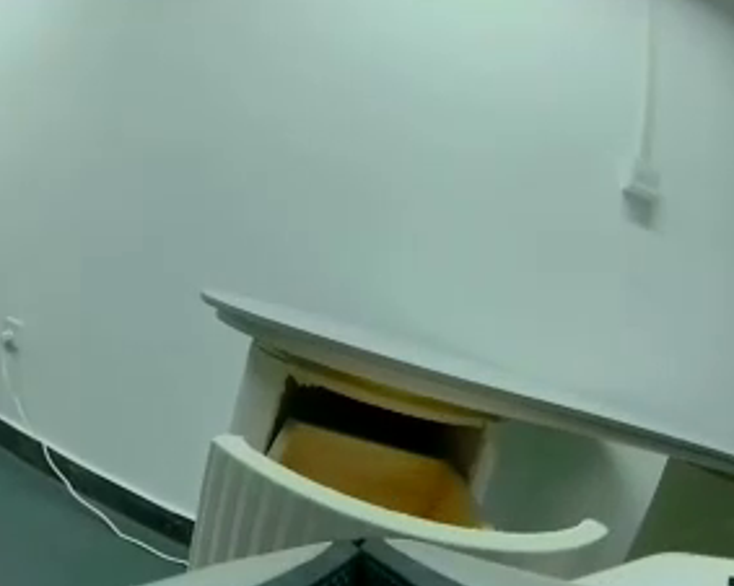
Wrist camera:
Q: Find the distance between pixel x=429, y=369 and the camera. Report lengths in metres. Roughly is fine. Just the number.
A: 0.32
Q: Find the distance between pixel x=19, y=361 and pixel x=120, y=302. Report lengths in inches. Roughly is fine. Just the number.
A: 21
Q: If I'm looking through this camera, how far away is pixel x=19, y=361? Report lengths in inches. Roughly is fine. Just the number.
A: 44
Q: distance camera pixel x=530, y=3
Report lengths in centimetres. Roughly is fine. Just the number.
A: 107
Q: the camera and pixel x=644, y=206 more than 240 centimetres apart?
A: No.
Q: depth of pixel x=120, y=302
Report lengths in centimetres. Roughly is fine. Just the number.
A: 108
